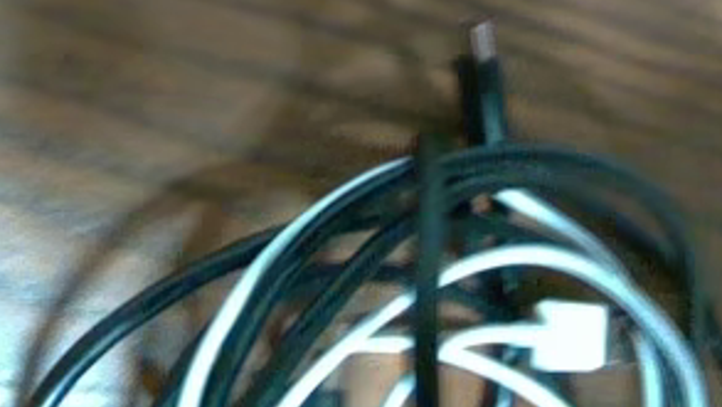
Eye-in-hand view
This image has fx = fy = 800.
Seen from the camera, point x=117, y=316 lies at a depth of 14.5 centimeters.
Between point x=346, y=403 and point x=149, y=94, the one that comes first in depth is point x=149, y=94.
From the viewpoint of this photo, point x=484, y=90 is 16.5 centimeters away.
